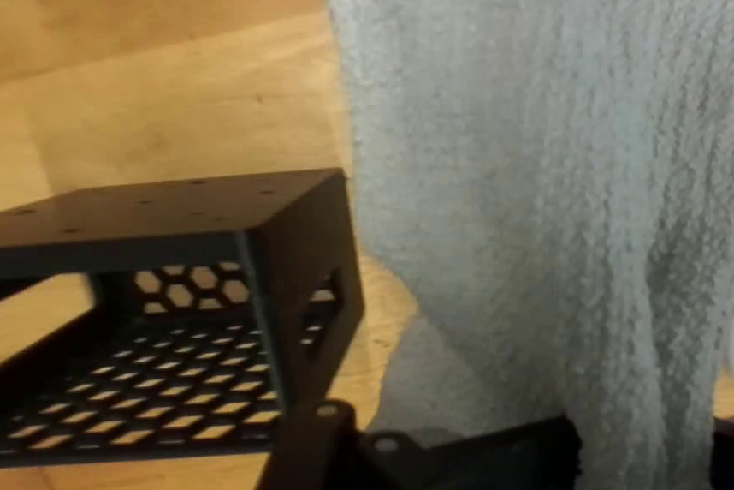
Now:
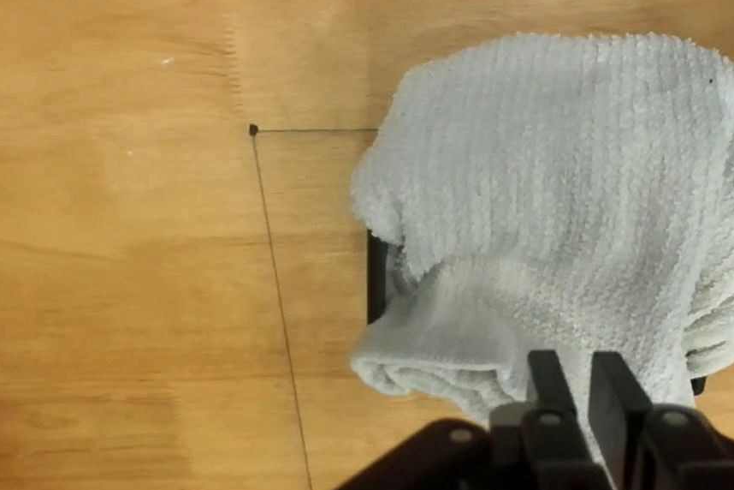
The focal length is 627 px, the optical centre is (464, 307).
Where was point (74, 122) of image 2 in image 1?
out of view
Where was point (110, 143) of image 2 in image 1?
out of view
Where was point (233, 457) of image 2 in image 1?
out of view
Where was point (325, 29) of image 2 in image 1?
out of view
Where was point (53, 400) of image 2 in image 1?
out of view
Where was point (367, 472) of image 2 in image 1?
on the gripper
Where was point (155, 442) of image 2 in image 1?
out of view
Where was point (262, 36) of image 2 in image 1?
out of view
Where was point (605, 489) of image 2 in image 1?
on the gripper
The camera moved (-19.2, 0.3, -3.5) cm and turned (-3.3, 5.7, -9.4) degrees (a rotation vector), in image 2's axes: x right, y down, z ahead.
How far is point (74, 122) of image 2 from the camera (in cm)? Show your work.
Same point in image 1: out of view, so can't triangulate
Depth by eye ≈ 33.4 cm
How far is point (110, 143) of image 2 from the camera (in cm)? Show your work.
Same point in image 1: out of view, so can't triangulate
Depth by eye ≈ 33.9 cm
